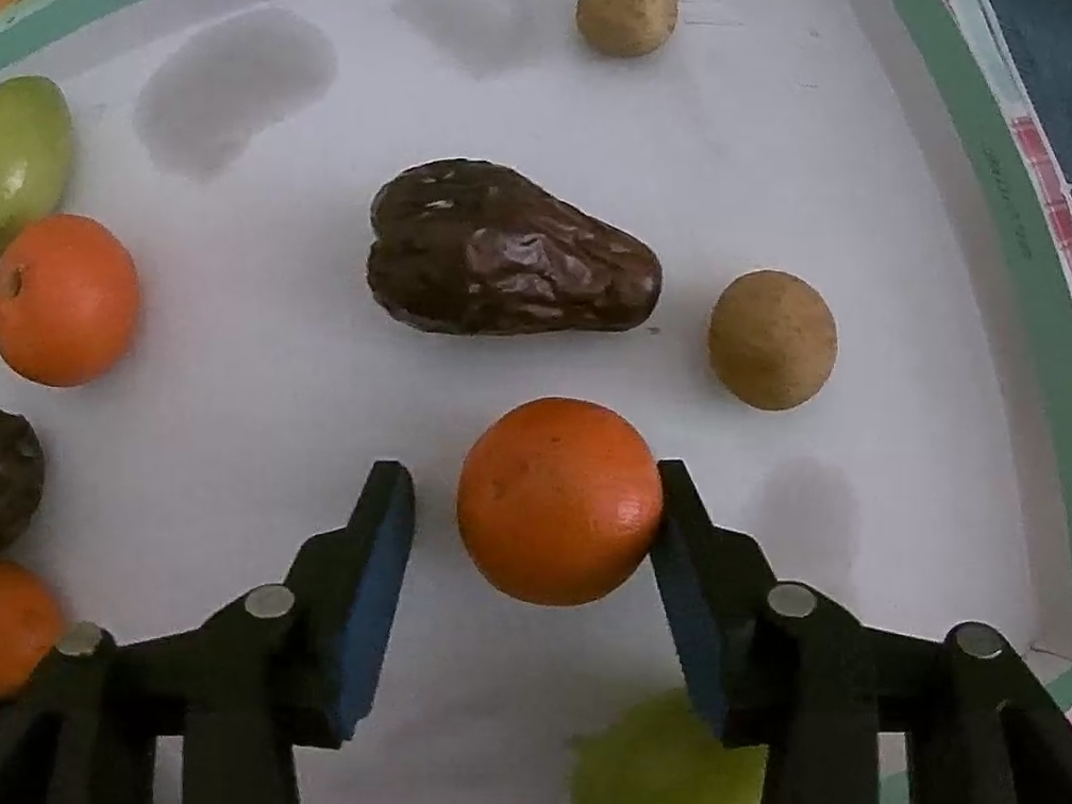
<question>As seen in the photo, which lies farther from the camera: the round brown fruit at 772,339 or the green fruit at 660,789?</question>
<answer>the round brown fruit</answer>
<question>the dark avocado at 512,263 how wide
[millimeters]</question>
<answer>29 millimetres</answer>
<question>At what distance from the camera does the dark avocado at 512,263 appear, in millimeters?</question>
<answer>111 millimetres</answer>
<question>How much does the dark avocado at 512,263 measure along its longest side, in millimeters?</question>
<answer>52 millimetres</answer>
